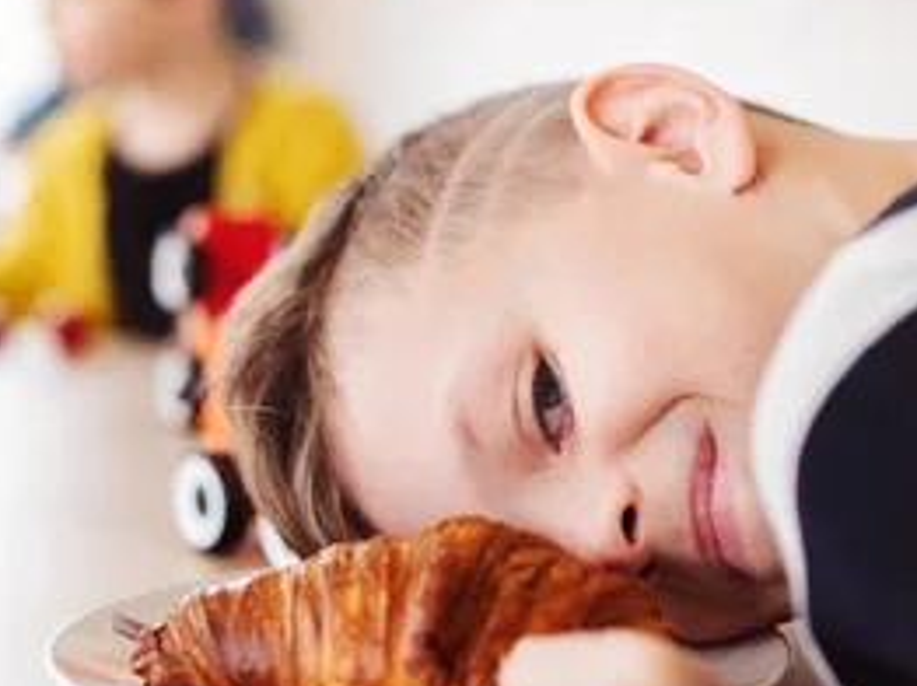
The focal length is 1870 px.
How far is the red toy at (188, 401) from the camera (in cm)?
114.5
